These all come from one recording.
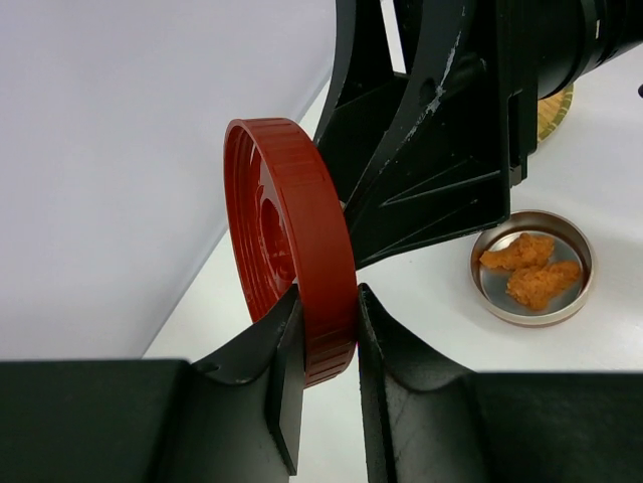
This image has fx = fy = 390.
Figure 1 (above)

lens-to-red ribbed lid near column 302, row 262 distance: 0.119 meters
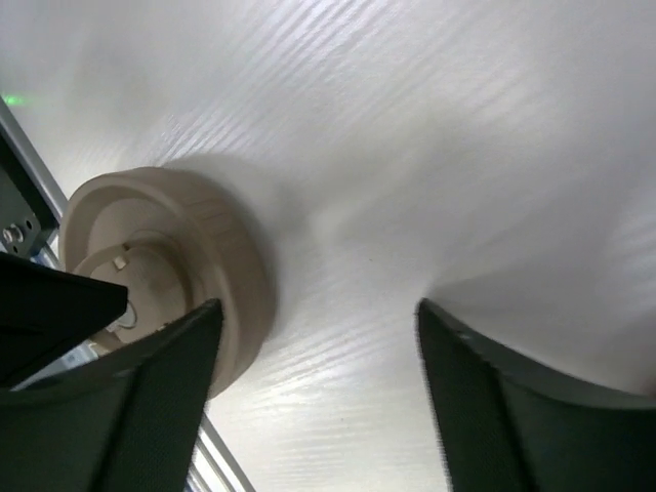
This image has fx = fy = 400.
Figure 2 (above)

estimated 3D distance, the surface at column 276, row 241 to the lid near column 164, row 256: 0.049 meters
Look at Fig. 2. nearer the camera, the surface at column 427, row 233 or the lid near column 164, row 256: the surface at column 427, row 233
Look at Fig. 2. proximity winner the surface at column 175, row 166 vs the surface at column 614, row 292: the surface at column 614, row 292
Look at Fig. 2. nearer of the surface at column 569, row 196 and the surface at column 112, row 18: the surface at column 569, row 196
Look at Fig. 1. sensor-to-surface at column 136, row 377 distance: 0.034 meters
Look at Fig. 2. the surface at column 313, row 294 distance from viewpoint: 0.178 meters
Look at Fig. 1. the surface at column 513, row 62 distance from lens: 0.131 meters
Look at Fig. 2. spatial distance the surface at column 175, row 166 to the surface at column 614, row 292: 0.183 meters
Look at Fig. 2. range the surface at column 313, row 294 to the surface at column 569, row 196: 0.105 meters
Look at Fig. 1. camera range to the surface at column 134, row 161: 0.530 meters
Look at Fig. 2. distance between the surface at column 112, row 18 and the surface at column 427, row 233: 0.170 meters
